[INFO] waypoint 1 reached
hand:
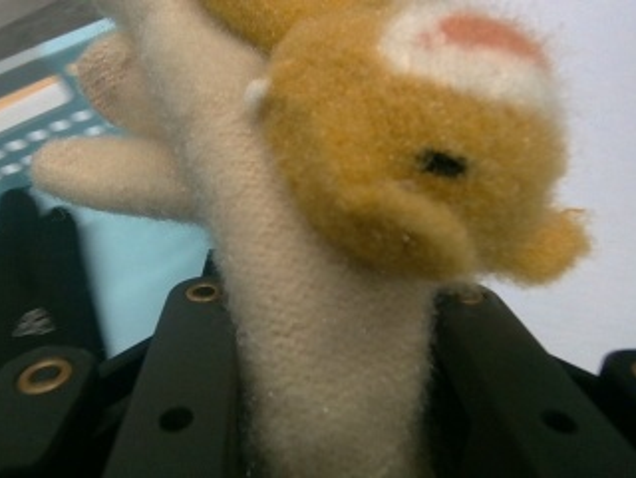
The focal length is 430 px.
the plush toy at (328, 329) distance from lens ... 7cm.
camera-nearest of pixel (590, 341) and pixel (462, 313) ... Pixel (462, 313).
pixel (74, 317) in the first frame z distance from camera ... 22cm.
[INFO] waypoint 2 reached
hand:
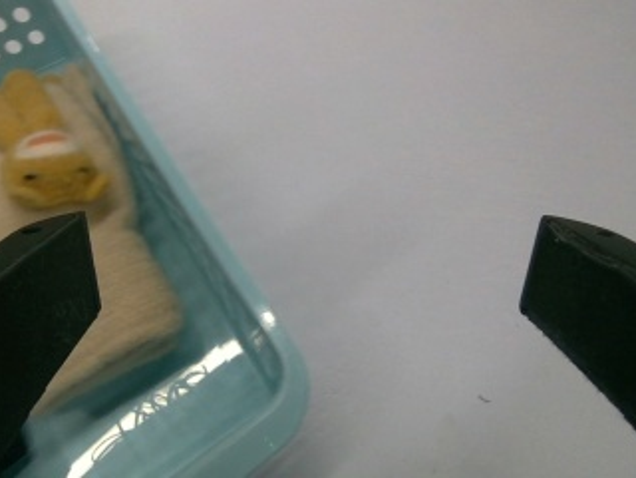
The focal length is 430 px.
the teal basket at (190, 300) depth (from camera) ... 21cm.
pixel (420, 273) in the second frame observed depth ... 22cm.
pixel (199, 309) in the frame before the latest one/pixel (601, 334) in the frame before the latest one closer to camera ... Pixel (199, 309) in the frame before the latest one.
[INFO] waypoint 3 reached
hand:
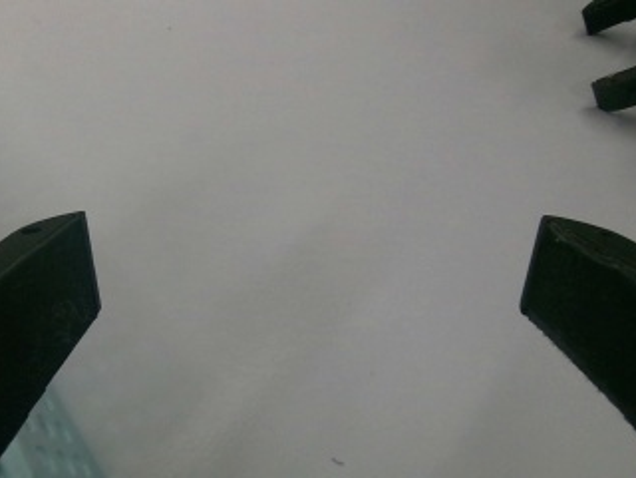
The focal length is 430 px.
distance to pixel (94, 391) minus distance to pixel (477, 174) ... -8cm.
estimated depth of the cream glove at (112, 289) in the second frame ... 17cm.
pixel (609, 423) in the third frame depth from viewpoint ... 20cm.
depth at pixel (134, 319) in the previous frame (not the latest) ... 16cm.
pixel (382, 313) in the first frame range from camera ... 7cm.
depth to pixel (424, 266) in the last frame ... 23cm.
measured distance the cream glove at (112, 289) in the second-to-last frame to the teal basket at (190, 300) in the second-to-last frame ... 5cm.
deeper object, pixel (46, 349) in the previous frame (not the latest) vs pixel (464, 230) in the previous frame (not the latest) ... Pixel (464, 230) in the previous frame (not the latest).
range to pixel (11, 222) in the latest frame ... 22cm.
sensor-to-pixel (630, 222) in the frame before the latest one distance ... 25cm.
